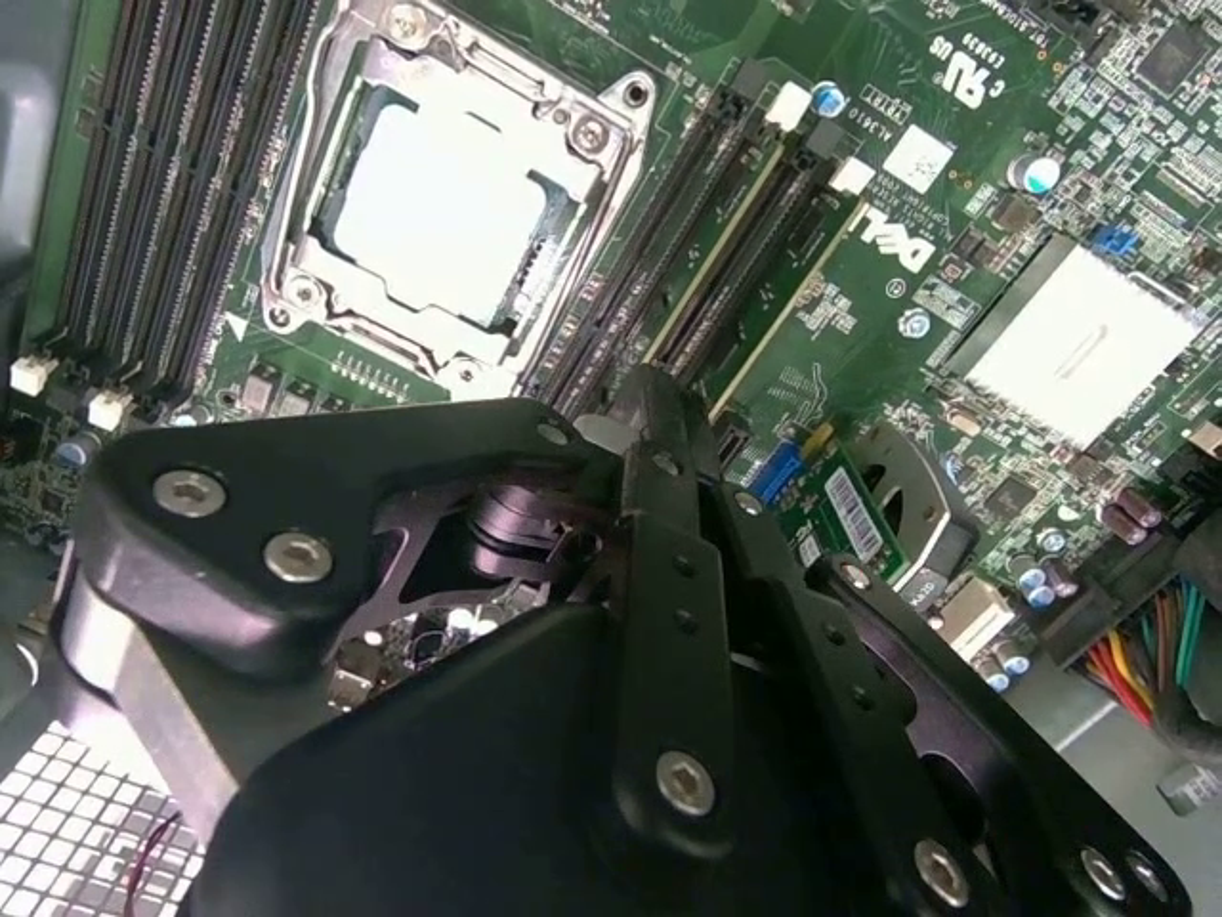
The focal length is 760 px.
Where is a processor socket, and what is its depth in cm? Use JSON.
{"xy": [461, 182], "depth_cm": 17.9}
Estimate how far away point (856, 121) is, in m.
0.178
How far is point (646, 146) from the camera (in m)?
0.180
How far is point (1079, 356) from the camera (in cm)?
19.2
